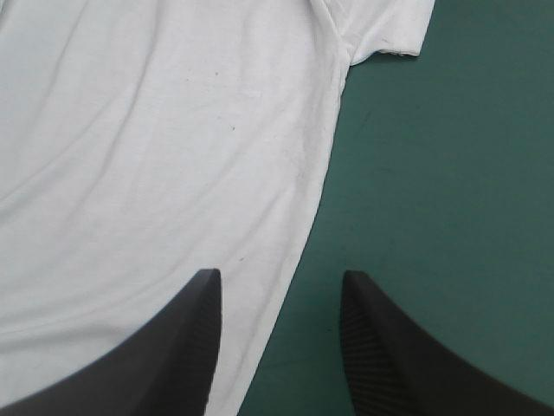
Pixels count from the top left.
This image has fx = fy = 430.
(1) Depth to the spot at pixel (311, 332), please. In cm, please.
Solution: 30.4
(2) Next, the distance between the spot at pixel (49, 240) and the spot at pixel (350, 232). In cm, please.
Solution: 23.6
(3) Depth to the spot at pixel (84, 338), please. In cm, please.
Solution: 32.4
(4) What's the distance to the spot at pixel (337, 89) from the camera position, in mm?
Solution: 345
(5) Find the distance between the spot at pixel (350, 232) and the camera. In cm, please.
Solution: 31.8
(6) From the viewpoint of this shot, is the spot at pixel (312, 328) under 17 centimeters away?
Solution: no
